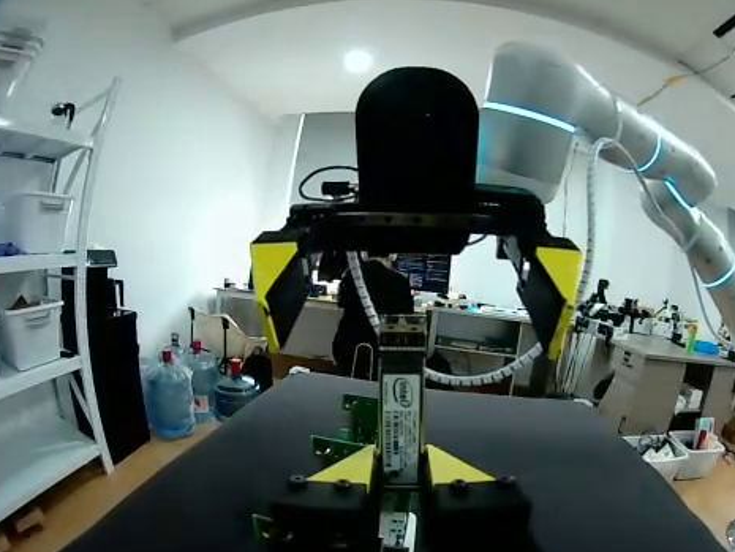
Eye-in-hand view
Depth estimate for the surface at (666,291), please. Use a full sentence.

From the lens, the surface at (666,291) is about 228.9 centimeters away.

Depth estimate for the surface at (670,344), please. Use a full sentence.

From the lens, the surface at (670,344) is about 169.2 centimeters away.

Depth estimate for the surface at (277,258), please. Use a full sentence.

From the lens, the surface at (277,258) is about 12.9 centimeters away.

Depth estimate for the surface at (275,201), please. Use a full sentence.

From the lens, the surface at (275,201) is about 330.3 centimeters away.

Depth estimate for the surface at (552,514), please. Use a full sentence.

From the lens, the surface at (552,514) is about 26.0 centimeters away.

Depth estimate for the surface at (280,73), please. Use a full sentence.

From the lens, the surface at (280,73) is about 235.0 centimeters away.

